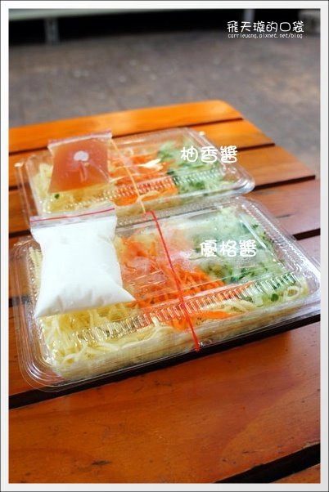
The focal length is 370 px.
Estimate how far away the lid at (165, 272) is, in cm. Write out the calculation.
Opposite edges: (15, 327), (319, 268)
True size ≈ 22.6 cm
Size in the image = √((319 − 15)² + (327 − 268)²) = 310 px
Distance from the camera = focal length × true size ÷ size in the image = 370 × 22.6 ÷ 310 = 27.0 cm
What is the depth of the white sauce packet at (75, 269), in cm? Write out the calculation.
Opposite edges: (34, 314), (133, 297)
True size ≈ 6.7 cm
Size in the image = √((133 − 34)² + (314 − 297)²) = 100 px
Distance from the camera = focal length × true size ÷ size in the image = 370 × 6.7 ÷ 100 = 24.8 cm
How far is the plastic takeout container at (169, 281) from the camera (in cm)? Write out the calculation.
Opposite edges: (15, 326), (319, 267)
True size ≈ 22.6 cm
Size in the image = √((319 − 15)² + (326 − 267)²) = 310 px
Distance from the camera = focal length × true size ÷ size in the image = 370 × 22.6 ÷ 310 = 27.0 cm
